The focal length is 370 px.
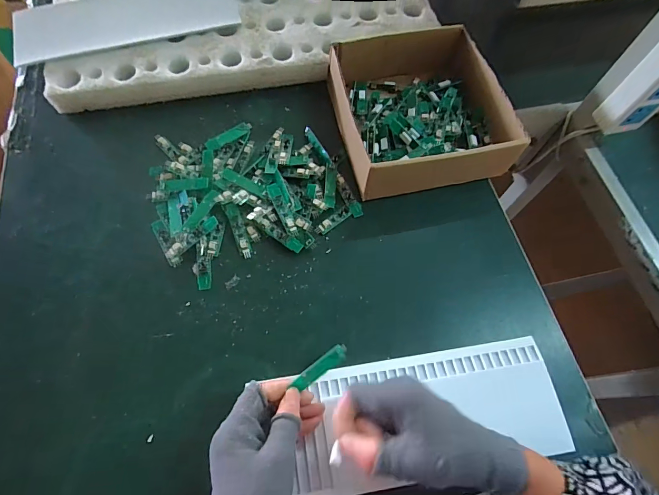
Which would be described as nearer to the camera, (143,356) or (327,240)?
(143,356)

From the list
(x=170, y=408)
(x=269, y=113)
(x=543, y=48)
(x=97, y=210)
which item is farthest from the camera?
(x=543, y=48)

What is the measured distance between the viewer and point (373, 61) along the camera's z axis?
1.678ft

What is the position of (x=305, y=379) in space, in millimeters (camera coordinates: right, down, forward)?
(-22, 122, 344)

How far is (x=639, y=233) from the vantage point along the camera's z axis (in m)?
0.458

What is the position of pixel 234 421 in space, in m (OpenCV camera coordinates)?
(-0.078, 0.142, 0.305)

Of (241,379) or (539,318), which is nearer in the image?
(241,379)

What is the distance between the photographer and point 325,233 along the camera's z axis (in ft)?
1.449

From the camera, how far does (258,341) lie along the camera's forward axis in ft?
1.278

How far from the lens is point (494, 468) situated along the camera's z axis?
0.274 metres

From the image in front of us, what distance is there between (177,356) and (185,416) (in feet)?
0.191

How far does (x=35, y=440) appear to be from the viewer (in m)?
0.344

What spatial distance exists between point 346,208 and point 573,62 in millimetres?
515

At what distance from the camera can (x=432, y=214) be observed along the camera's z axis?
1.522 feet

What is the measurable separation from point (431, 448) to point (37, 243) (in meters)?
0.464

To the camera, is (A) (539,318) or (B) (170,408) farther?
(A) (539,318)

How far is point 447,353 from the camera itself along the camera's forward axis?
390 millimetres

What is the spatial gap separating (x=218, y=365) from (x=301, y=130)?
315 millimetres

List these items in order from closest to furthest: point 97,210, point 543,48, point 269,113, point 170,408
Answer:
point 170,408 < point 97,210 < point 269,113 < point 543,48

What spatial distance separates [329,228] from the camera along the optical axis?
1.458 feet

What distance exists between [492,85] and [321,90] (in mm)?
228

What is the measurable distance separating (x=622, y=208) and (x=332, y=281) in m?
0.380

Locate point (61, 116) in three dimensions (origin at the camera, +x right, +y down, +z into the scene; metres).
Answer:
(-0.364, -0.177, 0.505)
